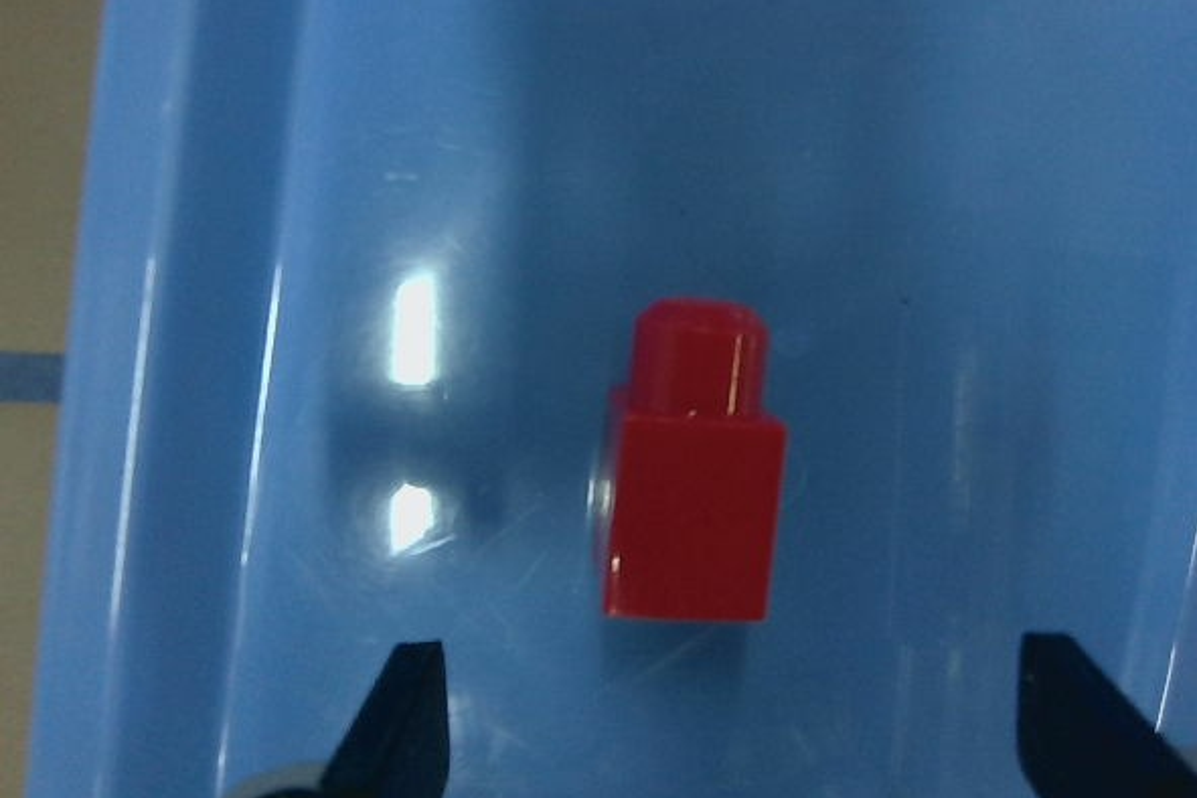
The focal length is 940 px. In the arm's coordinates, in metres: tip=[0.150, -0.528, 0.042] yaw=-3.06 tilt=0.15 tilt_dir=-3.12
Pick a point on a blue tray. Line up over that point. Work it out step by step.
Blue tray: at (975, 136)
Spot straight below the gripper: (718, 641)
Gap right in the image ~ 0.064 m
Gap up in the image ~ 0.092 m
Image right, in the arm's axes = (cos(yaw), sin(yaw)) = (cos(-3.06), sin(-3.06)) = (-0.997, -0.082)
Image up, in the arm's axes = (-sin(yaw), cos(yaw)) = (0.082, -0.997)
Move = gap right * image right + gap up * image up = 0.064 * (-0.997, -0.082) + 0.092 * (0.082, -0.997) = (-0.056, -0.097) m
New position = tip + move = (0.150, -0.528) + (-0.056, -0.097) = (0.094, -0.625) m
Length of the move = sqrt((-0.056)**2 + (-0.097)**2) = 0.112 m
Lined up to begin with (within 0.02 m)? 0.112 >= 0.02, so no
